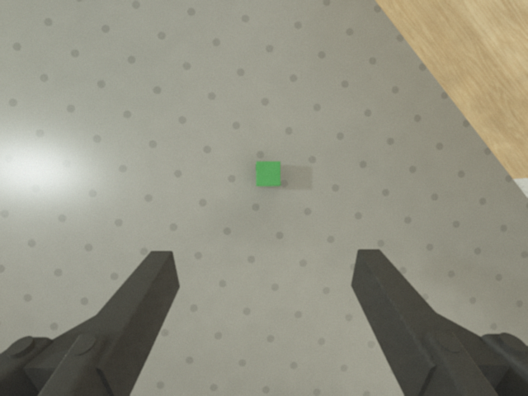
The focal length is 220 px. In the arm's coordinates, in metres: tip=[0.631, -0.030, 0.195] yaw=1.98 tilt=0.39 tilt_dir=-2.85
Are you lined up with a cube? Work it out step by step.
Cube: pixel (267, 173)
Going straight down, the gripper lands at: (258, 228)
Offset right in the picture ≈ 0.007 m
Offset up in the picture ≈ 0.049 m
Picture right, in the arm's axes = (cos(yaw), sin(yaw)) = (cos(1.98), sin(1.98)) = (-0.398, 0.917)
Picture up, in the arm's axes = (-sin(yaw), cos(yaw)) = (-0.917, -0.398)
Move = offset right × picture right + offset up × picture up = 0.007 × (-0.398, 0.917) + 0.049 × (-0.917, -0.398) = (-0.048, -0.013) m
Goal = tip + move = (0.631, -0.030) + (-0.048, -0.013) = (0.583, -0.043) m
Length of the move = √((-0.048)² + (-0.013)²) = 0.050 m
Lined up (within 0.02 m)? 0.050 ≥ 0.02, so no
